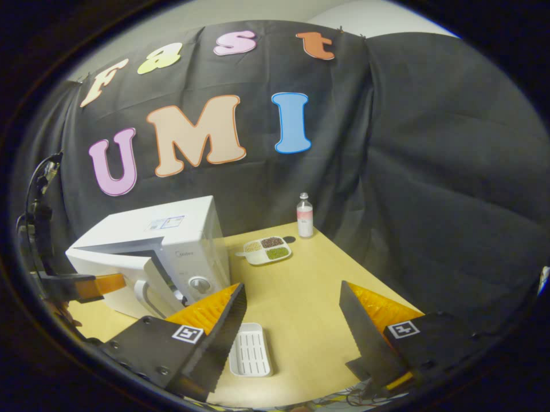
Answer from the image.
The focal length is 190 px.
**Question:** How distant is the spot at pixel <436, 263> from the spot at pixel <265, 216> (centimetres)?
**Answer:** 81.6 cm or so.

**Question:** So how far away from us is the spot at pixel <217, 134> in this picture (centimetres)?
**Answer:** Depth: 62.1 cm.

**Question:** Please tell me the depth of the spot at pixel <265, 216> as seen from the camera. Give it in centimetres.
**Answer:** 79.7 cm.

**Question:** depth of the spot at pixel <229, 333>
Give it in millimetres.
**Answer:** The depth is 84 mm.

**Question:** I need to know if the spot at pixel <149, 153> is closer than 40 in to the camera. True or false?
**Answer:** true

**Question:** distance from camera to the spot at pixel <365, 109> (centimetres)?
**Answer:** That's 70.9 cm.

